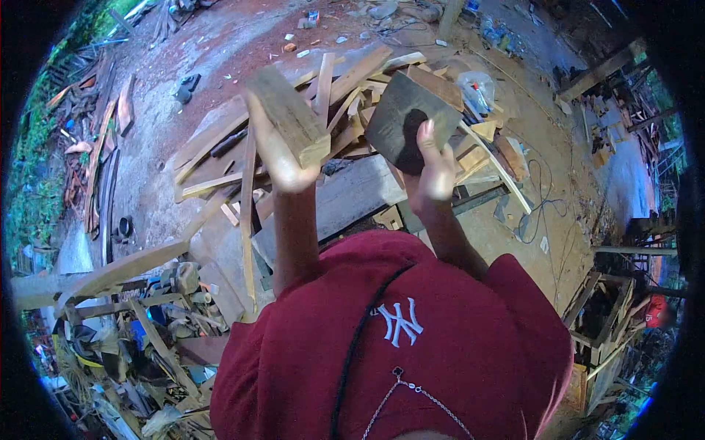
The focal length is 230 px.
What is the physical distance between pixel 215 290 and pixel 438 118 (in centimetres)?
167.9

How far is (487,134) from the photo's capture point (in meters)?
0.68

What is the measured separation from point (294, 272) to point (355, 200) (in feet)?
1.46

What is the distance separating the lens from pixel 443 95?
682 millimetres

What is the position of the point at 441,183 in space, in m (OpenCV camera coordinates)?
(0.095, -0.043, 0.217)

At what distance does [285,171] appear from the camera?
0.21 meters

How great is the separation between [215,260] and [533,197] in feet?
8.66

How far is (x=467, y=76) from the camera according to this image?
2.358 ft

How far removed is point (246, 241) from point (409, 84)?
680 mm

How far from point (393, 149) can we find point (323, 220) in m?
0.47

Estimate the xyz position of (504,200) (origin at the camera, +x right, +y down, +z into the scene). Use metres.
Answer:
(1.212, -0.196, 1.456)

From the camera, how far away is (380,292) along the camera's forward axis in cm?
24.3

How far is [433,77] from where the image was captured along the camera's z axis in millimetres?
732

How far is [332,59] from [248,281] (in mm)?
897

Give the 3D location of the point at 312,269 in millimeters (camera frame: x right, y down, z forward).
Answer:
(-47, 57, 280)

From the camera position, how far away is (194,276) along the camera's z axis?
130.7cm

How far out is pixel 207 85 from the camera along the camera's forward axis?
66.00 inches

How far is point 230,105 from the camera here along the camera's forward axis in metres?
1.65
